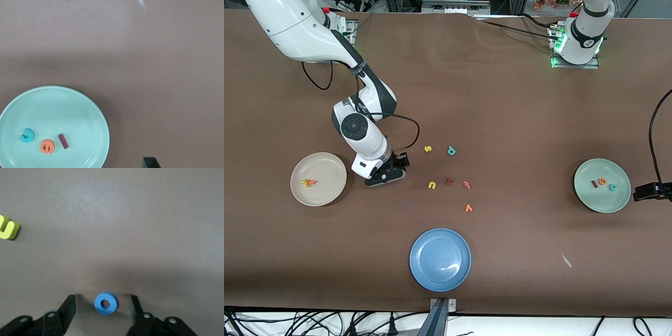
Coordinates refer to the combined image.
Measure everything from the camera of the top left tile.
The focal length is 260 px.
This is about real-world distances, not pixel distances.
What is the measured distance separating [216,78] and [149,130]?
0.509 ft

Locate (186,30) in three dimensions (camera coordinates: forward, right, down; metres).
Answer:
(0.474, 0.129, -0.096)

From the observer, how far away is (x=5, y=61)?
431 millimetres

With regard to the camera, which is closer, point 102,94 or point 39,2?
point 39,2

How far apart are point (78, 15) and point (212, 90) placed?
282mm

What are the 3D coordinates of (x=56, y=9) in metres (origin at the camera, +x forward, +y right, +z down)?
(0.428, -0.094, -0.126)

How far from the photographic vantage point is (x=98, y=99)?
0.47m

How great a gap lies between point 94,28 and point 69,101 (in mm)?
134

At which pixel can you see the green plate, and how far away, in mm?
(51, 139), 468 mm

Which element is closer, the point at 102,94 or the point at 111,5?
the point at 111,5

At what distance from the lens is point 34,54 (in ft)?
1.44

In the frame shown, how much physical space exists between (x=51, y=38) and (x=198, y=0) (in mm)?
265

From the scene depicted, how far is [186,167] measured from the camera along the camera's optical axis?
53.0 centimetres

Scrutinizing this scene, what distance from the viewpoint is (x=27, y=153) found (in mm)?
464

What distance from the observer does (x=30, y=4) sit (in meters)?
0.42

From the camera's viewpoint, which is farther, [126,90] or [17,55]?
[126,90]

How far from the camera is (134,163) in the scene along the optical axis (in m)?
0.51

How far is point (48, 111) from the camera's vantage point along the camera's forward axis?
456mm
